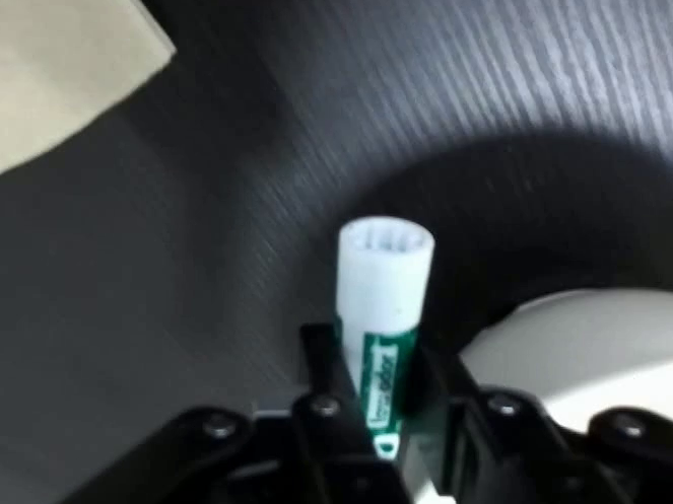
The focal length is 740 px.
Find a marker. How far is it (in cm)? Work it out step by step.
Pixel: (387, 245)
Edge pixels: (337, 329), (415, 342)
Apparent span = sqrt((415 - 337)^2 + (342 - 329)^2) = 79 px
Real span: about 1.6 cm
Depth = focal length * real span / apparent span = 740 * 1.6 / 79 = 15.0 cm
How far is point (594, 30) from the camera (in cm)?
17.7
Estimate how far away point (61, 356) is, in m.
0.242
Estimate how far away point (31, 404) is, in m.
0.256
